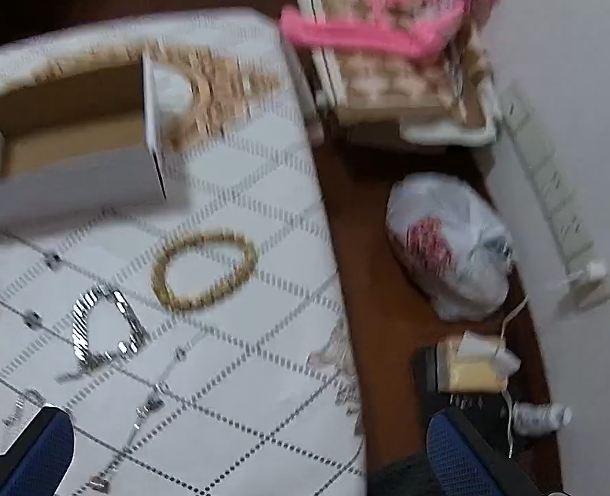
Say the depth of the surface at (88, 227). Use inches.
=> around 13.1 in
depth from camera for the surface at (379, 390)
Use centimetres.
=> around 75.0 cm
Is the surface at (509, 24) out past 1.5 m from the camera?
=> no
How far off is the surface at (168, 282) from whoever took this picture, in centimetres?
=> around 32.4 cm
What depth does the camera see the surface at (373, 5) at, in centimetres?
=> around 87.8 cm
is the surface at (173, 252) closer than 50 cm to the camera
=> yes
